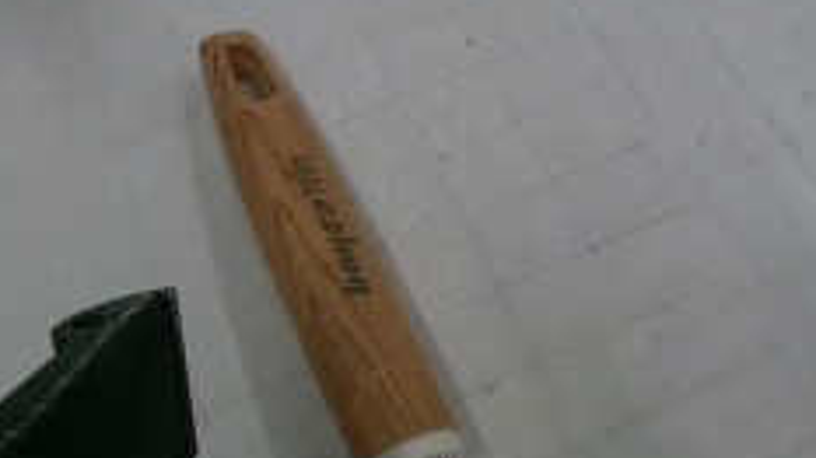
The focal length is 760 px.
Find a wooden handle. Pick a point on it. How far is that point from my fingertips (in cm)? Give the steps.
Where the fingertips would meet: pixel (510, 330), depth ~ 11.2 cm
Wooden handle: pixel (365, 358), depth ~ 14.4 cm
Forward = object depth - fingertip depth = 14.4 - 11.2 = 3.2 cm
Right of the fingertips ~ -2.5 cm
Down from the fingertips ~ 0.7 cm
Straight-line distance = sqrt(forward**2 + right**2 + down**2) = sqrt(3.2**2 + (-2.5)**2 + 0.7**2) = 4.1 cm
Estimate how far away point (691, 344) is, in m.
0.17
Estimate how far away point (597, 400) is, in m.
0.16
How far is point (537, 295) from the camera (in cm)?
17.3
